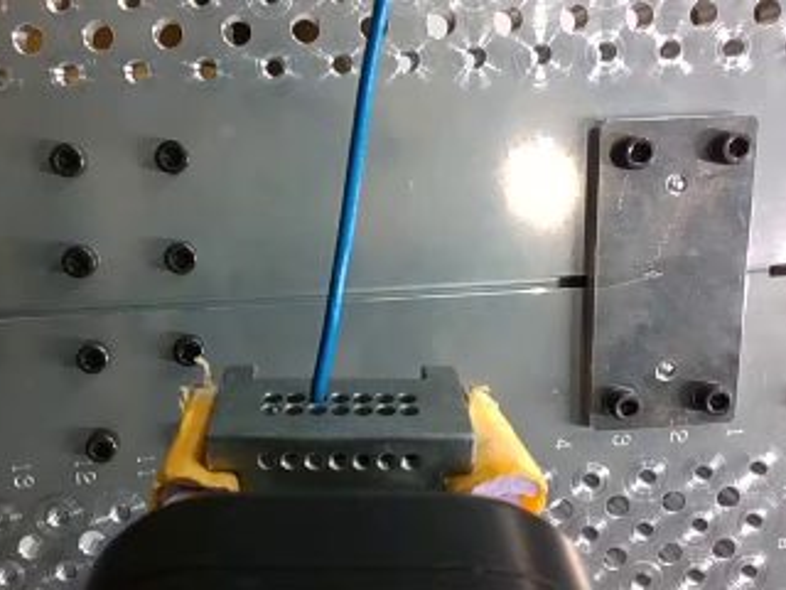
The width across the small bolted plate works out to 5.1 cm.
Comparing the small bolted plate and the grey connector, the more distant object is the small bolted plate.
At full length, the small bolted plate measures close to 9.9 cm.
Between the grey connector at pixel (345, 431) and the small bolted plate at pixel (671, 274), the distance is 16.6 cm.
